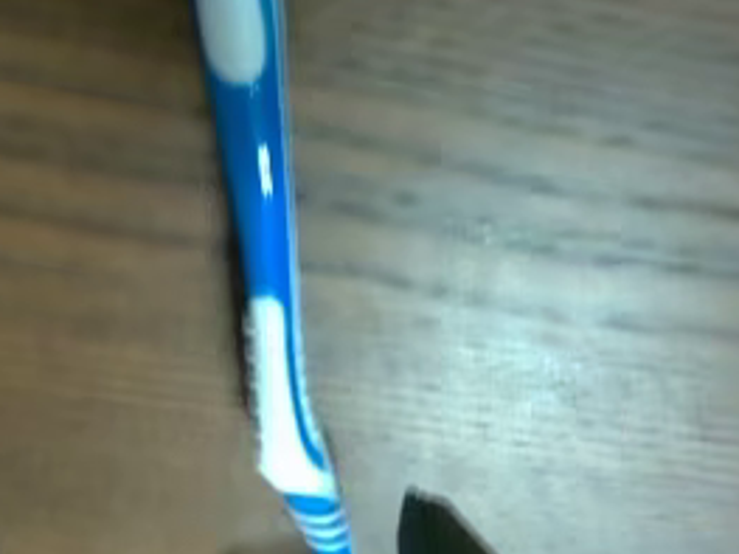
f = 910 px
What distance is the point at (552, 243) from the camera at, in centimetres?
13.7 centimetres
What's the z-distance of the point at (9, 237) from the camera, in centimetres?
12.4 centimetres
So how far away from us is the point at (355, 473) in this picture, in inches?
6.2 inches
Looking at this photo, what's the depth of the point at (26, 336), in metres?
0.134 metres
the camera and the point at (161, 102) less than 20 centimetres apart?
Yes
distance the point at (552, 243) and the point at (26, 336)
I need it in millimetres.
78 millimetres
